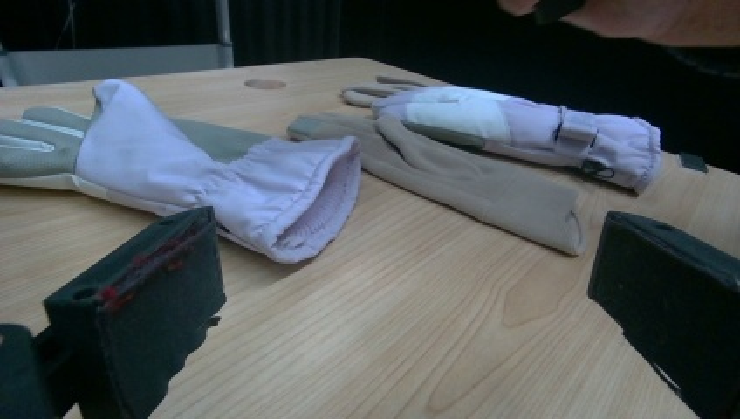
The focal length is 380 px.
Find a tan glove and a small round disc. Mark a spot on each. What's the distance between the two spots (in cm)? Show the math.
Tan glove: at (472, 175), depth ≈ 28.2 cm
Small round disc: at (264, 84), depth ≈ 46.4 cm
Offset in the image plane ≈ 24.2 cm
Depth offset = 46.4 − 28.2 = 18.2 cm
Total distance = √(offset in the image plane² + depth offset²) = √(24.2² + 18.2²) = 30.3 cm
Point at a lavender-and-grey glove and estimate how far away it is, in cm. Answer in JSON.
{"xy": [217, 175], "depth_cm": 20.0}
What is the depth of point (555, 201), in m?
0.28
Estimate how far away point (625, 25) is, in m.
0.19
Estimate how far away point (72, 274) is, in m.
0.17
